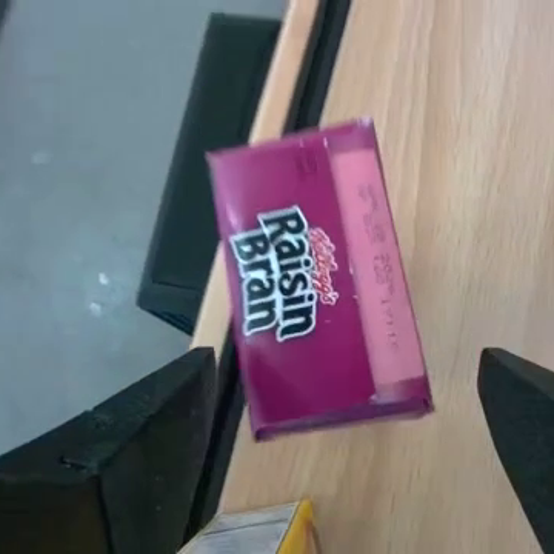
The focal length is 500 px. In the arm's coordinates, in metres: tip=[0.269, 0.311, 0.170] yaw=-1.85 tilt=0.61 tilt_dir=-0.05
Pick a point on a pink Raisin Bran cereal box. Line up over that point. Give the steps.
Pink Raisin Bran cereal box: pixel (316, 277)
Where the gripper would land: (351, 370)
Offset right in the image ≈ -0.008 m
Offset up in the image ≈ 0.021 m
Image right, in the arm's axes = (cos(yaw), sin(yaw)) = (cos(-1.85), sin(-1.85)) = (-0.276, -0.961)
Image up, in the arm's axes = (-sin(yaw), cos(yaw)) = (0.961, -0.276)
Move = offset right × image right + offset up × image up = -0.008 × (-0.276, -0.961) + 0.021 × (0.961, -0.276) = (0.022, 0.002) m
New position = tip + move = (0.269, 0.311) + (0.022, 0.002) = (0.291, 0.313) m
Length of the move = √(0.022² + 0.002²) = 0.022 m
Lined up already (within 0.02 m)? 0.022 ≥ 0.02, so no
